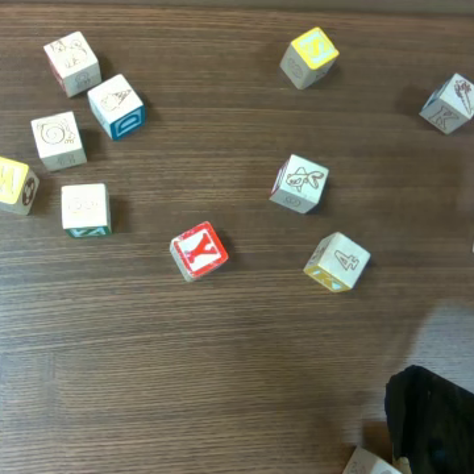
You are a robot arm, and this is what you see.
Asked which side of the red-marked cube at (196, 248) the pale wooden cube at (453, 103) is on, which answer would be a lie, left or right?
left
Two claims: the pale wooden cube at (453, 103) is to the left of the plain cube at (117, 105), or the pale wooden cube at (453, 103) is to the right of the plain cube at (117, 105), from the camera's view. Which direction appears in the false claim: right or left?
left
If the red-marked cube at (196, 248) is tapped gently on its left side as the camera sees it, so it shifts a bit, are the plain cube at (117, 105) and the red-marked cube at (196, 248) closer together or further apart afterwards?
further apart
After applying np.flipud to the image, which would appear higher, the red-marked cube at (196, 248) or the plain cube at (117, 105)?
the red-marked cube
